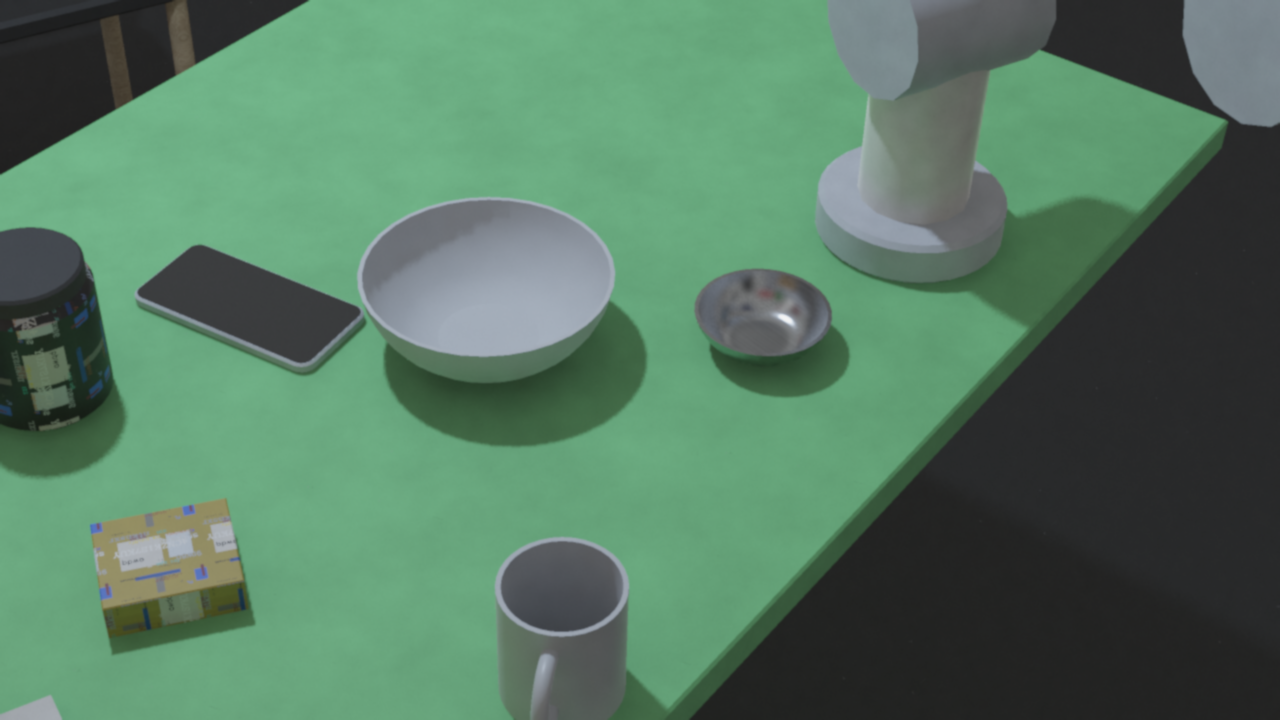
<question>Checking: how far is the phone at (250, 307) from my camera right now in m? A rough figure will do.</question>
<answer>1.4</answer>
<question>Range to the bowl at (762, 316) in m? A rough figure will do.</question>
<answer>1.4</answer>
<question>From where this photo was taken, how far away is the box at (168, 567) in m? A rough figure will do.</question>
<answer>1.2</answer>
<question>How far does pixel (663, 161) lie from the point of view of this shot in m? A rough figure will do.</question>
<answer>1.5</answer>
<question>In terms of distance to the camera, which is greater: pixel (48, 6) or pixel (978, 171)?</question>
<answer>pixel (48, 6)</answer>
